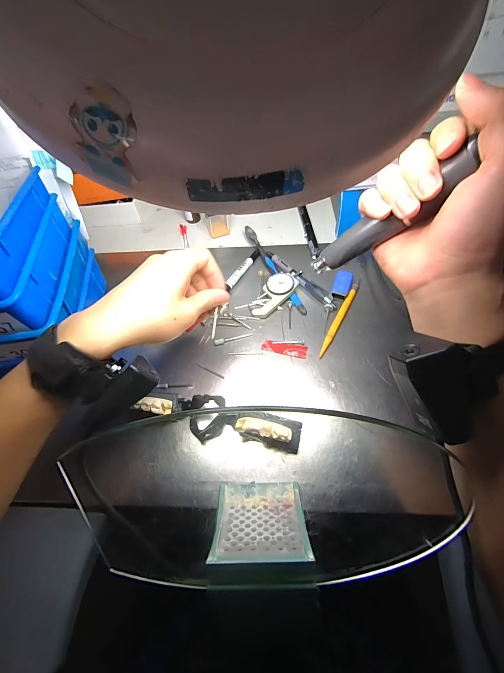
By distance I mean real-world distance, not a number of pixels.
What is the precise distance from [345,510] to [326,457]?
47 mm

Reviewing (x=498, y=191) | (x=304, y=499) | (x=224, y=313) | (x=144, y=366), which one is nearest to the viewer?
(x=498, y=191)

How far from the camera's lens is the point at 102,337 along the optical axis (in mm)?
216

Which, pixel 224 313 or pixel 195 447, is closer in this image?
pixel 195 447

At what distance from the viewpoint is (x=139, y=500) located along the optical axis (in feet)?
0.960

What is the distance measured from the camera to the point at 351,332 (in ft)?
1.257

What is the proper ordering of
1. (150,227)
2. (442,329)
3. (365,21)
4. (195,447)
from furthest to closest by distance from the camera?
1. (150,227)
2. (195,447)
3. (442,329)
4. (365,21)

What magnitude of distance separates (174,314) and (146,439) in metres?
0.157

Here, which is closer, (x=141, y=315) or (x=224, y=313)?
(x=141, y=315)

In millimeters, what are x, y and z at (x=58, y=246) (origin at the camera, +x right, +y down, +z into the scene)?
(-221, -102, 335)

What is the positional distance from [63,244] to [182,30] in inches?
12.36

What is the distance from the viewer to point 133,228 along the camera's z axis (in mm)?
530

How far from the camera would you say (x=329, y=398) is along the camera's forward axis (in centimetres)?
34.3

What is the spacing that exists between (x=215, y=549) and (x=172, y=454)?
114mm

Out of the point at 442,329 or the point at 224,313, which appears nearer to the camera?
the point at 442,329

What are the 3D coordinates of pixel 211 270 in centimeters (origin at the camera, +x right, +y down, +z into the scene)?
(-4.1, -6.6, 30.1)

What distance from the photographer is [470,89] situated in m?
0.164

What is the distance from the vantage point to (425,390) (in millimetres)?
180

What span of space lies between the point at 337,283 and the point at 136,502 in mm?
351

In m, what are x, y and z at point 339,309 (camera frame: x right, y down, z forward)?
(0.116, -0.035, 0.401)

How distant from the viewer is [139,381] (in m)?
0.247

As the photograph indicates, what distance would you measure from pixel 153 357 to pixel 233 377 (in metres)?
0.108

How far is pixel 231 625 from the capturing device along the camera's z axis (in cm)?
33.9
